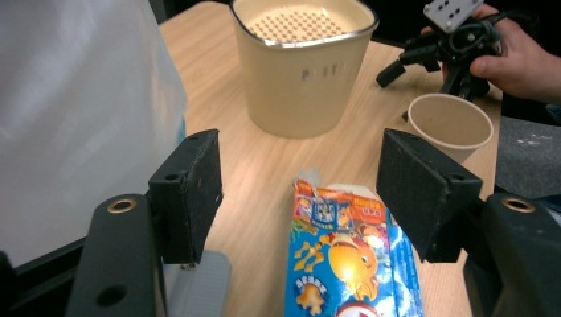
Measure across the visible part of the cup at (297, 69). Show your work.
Physical span: about 12.8 cm
Edges: (242, 69), (359, 69)
Apparent span = 359 - 242 = 117 px
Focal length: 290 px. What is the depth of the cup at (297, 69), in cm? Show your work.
Distance from the camera = focal length * physical span / apparent span = 290 * 12.8 / 117 = 31.7 cm
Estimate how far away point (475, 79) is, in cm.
34.3
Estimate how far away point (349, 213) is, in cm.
26.2
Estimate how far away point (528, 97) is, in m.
0.353
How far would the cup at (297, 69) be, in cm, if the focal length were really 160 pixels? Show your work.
Distance from the camera = focal length * physical span / apparent span = 160 * 12.8 / 117 = 17.5 cm
